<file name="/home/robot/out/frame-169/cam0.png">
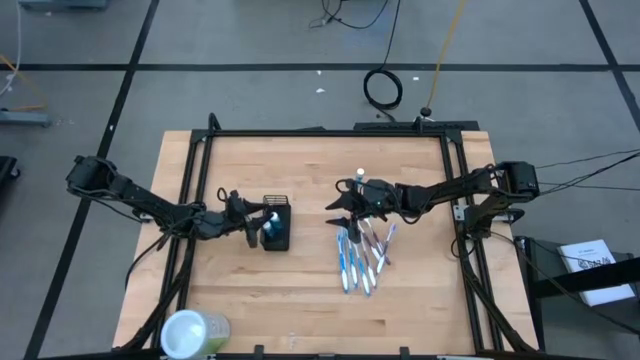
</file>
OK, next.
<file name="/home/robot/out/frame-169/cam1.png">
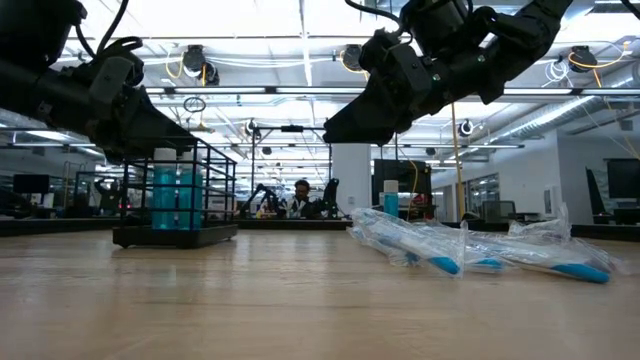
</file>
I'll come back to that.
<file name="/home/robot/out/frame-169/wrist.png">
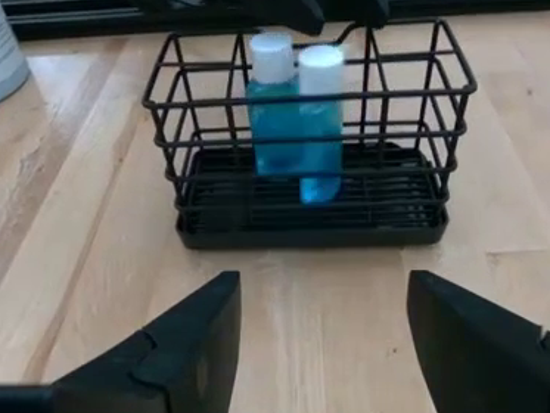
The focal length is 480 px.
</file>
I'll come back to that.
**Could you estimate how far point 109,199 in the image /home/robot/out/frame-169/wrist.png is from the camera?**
Close to 319 mm.

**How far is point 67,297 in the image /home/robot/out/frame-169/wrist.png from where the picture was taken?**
That's 264 mm.

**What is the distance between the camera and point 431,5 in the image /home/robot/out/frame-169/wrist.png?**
Roughly 474 mm from the viewpoint.

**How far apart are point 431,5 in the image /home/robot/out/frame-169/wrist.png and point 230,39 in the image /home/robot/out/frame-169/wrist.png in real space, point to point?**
The distance is about 204 mm.

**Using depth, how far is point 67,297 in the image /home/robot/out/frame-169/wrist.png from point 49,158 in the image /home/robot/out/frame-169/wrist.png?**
Roughly 139 mm in a straight line.

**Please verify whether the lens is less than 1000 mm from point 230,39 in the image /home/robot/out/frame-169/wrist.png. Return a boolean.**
True

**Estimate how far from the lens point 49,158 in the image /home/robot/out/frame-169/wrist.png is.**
358 mm, roughly.

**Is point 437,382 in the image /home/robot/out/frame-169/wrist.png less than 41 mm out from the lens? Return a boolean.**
False

